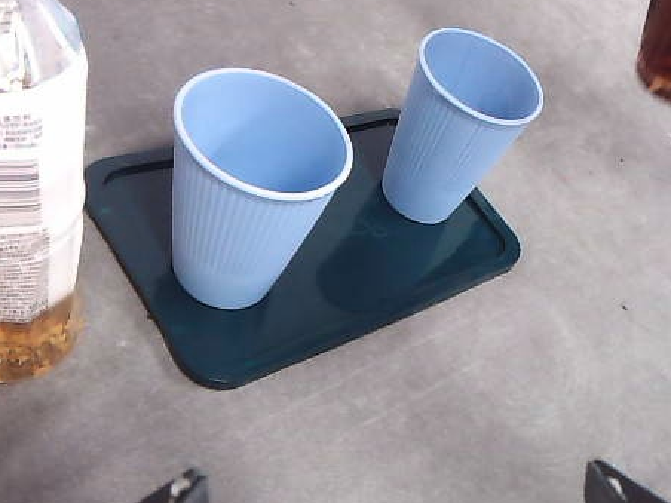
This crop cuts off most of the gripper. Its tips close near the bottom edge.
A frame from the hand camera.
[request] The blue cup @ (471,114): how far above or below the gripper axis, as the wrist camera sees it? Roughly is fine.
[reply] 5 centimetres up
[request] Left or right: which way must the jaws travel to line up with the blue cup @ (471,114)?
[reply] right
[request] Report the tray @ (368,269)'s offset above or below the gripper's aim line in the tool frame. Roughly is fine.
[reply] 5 centimetres down
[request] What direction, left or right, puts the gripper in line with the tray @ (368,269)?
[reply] left
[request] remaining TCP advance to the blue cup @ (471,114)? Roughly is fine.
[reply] around 30 centimetres
